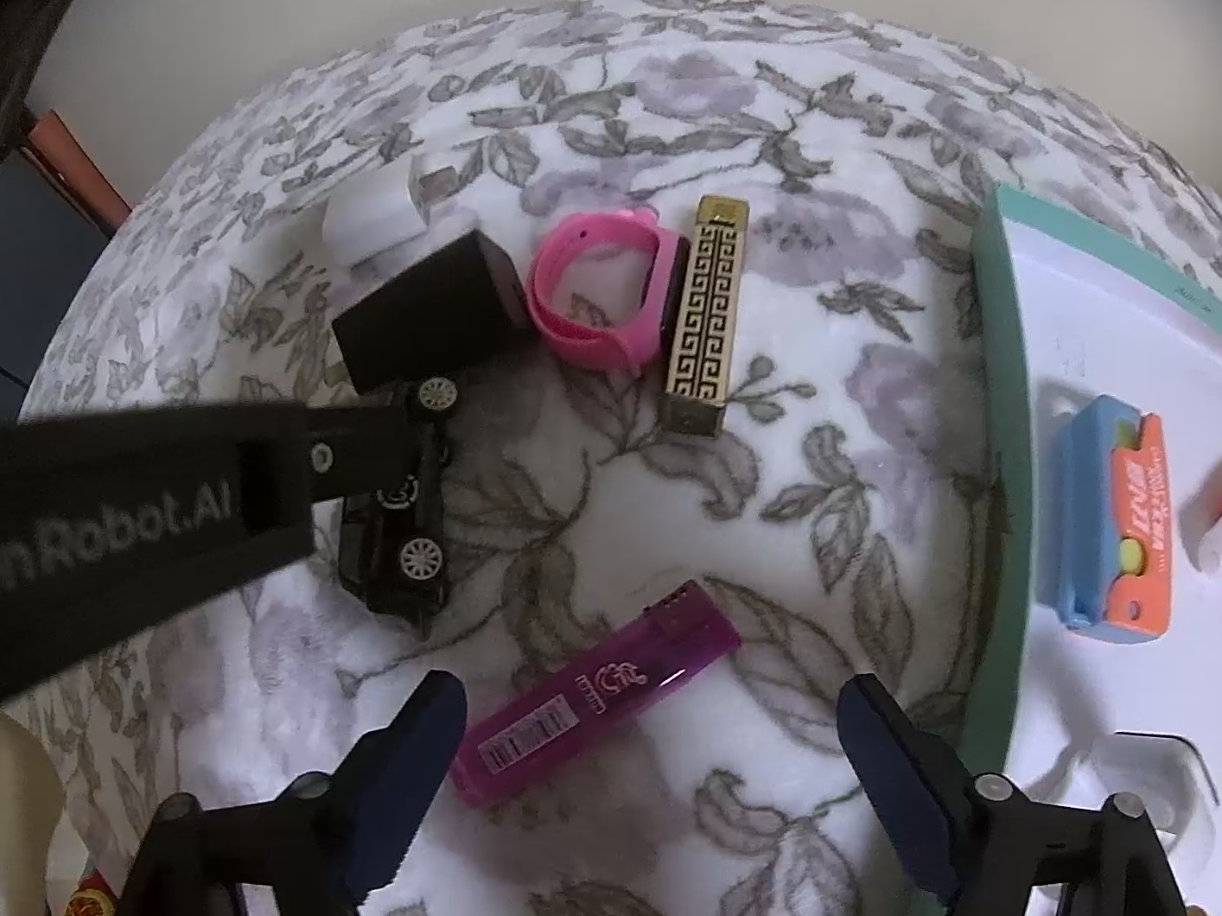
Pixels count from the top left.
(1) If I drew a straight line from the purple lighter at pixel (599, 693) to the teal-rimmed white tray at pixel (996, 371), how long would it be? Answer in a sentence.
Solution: Measured in 3D, the distance from the purple lighter at pixel (599, 693) to the teal-rimmed white tray at pixel (996, 371) is 143 mm.
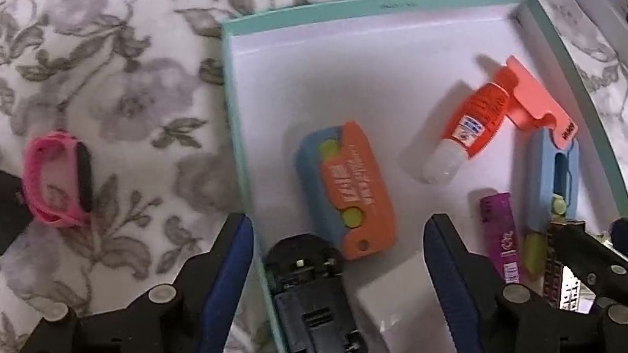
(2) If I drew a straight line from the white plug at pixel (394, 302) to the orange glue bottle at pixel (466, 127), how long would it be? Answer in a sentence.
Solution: Measured in 3D, the distance from the white plug at pixel (394, 302) to the orange glue bottle at pixel (466, 127) is 106 mm.
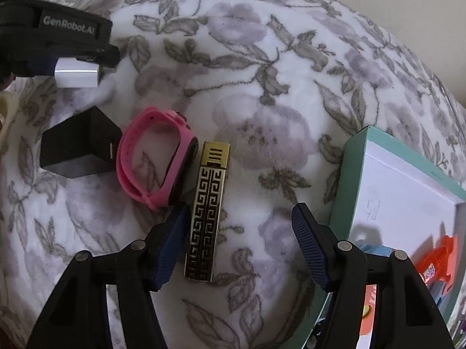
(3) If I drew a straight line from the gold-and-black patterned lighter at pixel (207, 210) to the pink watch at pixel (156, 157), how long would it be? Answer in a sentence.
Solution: Measured in 3D, the distance from the gold-and-black patterned lighter at pixel (207, 210) to the pink watch at pixel (156, 157) is 53 mm.
